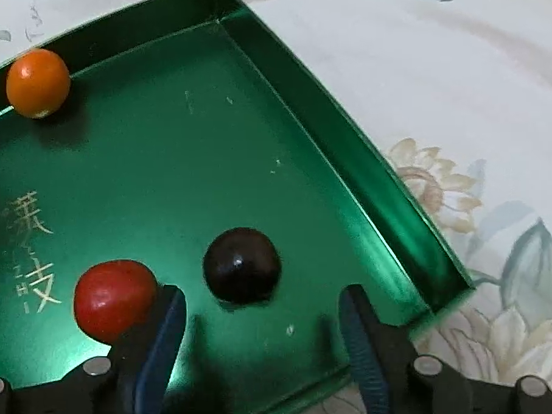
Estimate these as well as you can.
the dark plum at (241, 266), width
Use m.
0.028
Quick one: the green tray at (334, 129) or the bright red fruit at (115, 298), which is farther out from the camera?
green tray
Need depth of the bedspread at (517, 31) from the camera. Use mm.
211
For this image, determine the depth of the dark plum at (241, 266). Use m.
0.129
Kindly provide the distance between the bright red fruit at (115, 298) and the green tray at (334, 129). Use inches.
4.4
